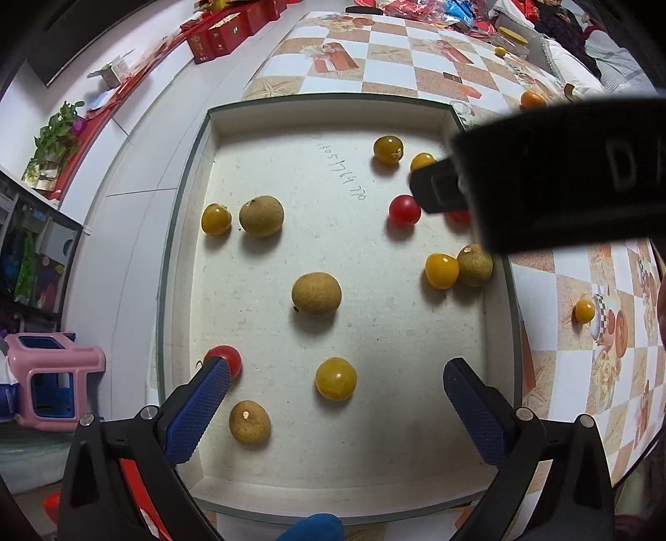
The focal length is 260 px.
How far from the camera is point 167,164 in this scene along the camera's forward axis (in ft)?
2.909

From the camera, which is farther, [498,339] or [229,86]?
[229,86]

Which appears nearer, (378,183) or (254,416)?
(254,416)

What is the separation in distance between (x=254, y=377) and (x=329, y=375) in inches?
1.94

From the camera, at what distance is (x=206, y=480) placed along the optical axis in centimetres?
12.4

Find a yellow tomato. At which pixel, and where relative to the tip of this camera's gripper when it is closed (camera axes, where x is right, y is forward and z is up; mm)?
(336,379), offset (1, -3, -15)

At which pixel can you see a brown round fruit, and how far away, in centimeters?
(316, 294), 13.2 centimeters

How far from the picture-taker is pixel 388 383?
0.144 metres

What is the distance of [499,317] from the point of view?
0.455 ft

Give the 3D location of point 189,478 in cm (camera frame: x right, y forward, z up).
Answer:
(-9.5, 11.1, -12.7)

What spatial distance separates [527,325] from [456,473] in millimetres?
120

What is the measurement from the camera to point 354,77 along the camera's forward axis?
0.220 meters

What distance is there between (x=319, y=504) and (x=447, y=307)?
156 millimetres

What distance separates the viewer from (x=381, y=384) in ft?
0.471

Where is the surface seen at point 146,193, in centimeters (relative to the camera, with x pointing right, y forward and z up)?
(-83.6, 85.6, 40.2)

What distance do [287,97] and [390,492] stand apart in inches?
11.68

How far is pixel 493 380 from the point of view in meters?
0.140

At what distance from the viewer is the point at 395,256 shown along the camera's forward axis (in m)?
0.162

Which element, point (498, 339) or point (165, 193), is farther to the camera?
point (165, 193)
